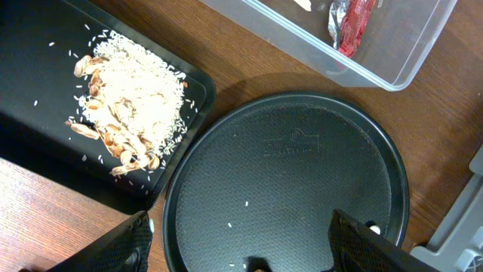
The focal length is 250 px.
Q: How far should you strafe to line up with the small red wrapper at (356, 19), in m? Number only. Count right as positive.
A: 0.149
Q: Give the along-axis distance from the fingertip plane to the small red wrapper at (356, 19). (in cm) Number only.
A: 27.9
